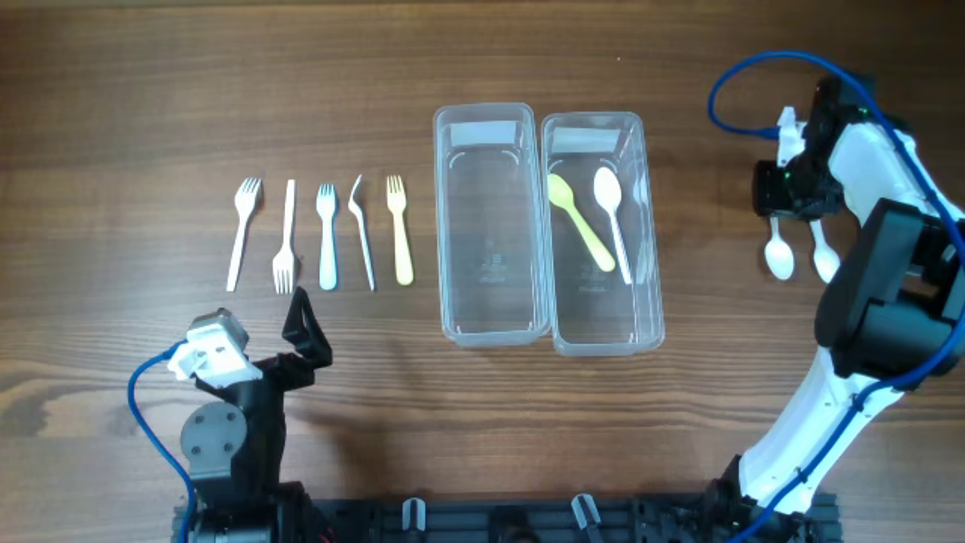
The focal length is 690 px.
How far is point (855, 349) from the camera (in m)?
0.539
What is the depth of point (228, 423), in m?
0.586
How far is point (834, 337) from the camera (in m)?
0.544
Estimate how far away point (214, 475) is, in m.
0.564
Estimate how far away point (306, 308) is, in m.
0.742
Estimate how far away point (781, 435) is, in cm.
64.3
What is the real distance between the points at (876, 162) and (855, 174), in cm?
3.2
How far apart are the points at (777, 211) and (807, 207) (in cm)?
3.5
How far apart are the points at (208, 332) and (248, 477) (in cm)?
19.5
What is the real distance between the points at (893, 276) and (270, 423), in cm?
55.6
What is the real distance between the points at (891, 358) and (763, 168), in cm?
39.6
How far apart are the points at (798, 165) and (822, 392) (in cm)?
32.7
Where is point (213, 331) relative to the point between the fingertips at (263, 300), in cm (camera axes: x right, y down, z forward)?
-4.7, 3.1, -2.1
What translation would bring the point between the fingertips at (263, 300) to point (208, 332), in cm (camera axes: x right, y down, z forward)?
-5.0, 3.3, -2.5
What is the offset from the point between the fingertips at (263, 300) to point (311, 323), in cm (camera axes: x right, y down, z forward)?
5.9, 2.3, -2.1
